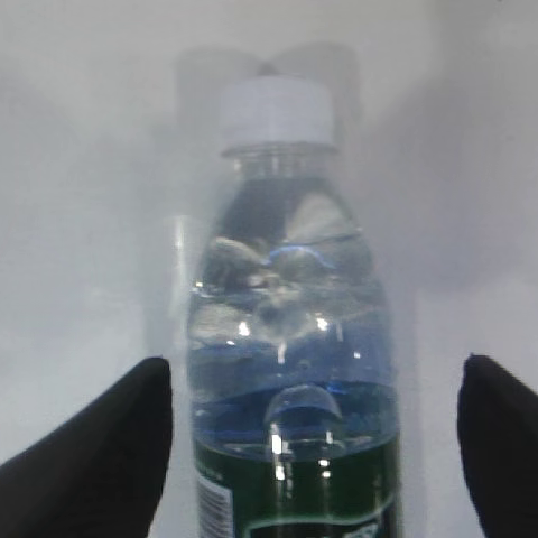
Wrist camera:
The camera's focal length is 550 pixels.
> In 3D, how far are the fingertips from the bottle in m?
0.021
